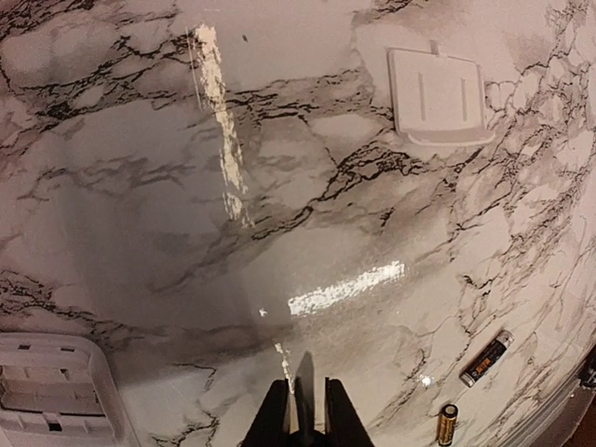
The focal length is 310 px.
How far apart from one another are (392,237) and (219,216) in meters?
0.063

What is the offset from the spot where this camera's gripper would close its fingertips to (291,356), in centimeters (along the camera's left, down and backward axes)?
(0.6, -0.6, -1.9)

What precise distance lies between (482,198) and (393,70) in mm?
72

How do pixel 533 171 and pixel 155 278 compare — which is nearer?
pixel 155 278

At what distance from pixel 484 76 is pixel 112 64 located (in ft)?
0.468

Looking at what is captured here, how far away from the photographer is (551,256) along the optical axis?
16.9cm

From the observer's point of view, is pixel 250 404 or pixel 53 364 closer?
pixel 53 364

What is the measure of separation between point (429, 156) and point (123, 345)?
0.424ft

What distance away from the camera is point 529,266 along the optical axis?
158 mm

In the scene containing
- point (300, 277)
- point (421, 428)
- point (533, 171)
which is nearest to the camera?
point (300, 277)

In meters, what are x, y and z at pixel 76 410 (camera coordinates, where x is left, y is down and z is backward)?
(0.081, 0.064, -0.079)

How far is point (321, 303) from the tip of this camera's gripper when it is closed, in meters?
0.033

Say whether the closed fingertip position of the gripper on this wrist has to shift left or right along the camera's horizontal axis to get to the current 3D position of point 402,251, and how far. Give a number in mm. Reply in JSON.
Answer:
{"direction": "right", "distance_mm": 37}

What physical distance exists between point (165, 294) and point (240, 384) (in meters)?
0.046

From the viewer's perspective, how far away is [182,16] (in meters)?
0.072

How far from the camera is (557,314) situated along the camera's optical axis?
0.654 feet

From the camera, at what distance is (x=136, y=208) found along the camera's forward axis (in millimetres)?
82

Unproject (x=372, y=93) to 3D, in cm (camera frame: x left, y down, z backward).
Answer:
(-2.3, -4.6, -9.7)

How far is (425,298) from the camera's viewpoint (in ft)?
0.422

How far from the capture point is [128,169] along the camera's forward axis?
0.257 feet

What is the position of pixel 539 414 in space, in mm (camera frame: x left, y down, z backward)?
(-304, 238, -277)

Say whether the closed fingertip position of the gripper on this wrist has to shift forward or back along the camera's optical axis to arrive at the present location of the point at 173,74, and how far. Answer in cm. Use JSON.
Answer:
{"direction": "back", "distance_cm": 1.7}

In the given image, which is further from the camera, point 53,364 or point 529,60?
point 529,60

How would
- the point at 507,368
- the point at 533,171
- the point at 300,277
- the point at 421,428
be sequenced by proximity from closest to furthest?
the point at 300,277 < the point at 533,171 < the point at 421,428 < the point at 507,368

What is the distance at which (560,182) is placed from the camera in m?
0.153

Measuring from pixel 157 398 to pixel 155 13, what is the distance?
12.9 cm

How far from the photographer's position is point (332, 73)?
0.091 m
